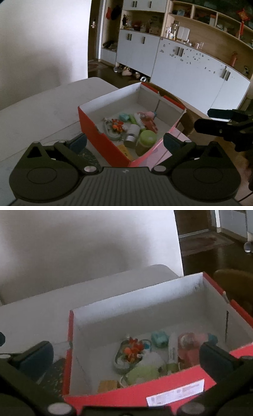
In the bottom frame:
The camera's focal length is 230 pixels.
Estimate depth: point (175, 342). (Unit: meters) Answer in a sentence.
The depth of point (175, 342) is 0.363 m.

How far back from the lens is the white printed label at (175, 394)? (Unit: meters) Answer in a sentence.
The distance from the camera to the white printed label at (175, 394) is 0.243 m.

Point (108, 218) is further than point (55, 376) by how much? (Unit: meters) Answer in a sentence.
The additional distance from the camera to point (108, 218), beyond point (55, 376), is 0.758 m.

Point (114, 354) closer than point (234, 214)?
Yes.

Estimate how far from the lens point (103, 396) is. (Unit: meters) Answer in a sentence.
The camera sees point (103, 396) at a depth of 0.226 m.

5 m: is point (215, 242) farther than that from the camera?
No.

